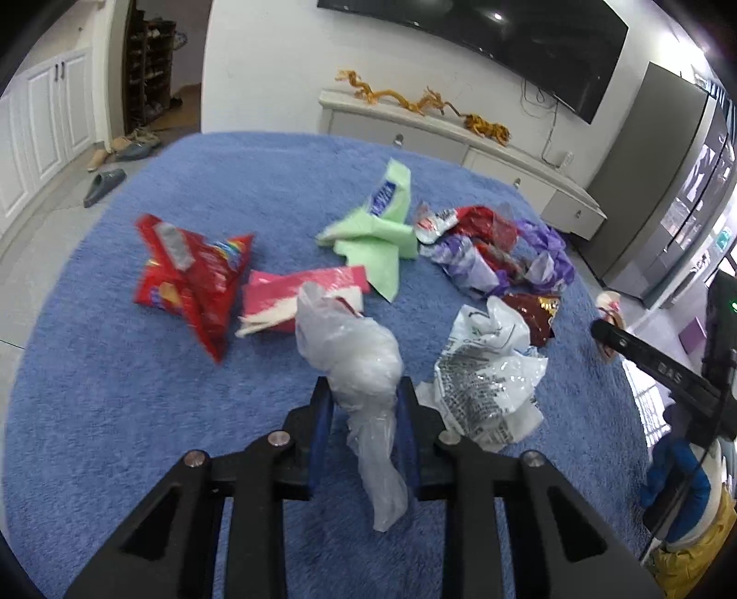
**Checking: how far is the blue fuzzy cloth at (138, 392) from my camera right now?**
About 11.5 cm from the camera.

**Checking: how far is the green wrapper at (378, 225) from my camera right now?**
About 19.4 cm from the camera.

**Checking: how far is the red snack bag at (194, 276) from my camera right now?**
About 12.1 cm from the camera.

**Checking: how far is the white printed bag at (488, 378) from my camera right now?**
About 11.9 cm from the camera.

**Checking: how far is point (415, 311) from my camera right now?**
About 19.6 cm from the camera.

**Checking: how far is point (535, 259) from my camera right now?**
About 22.0 cm from the camera.

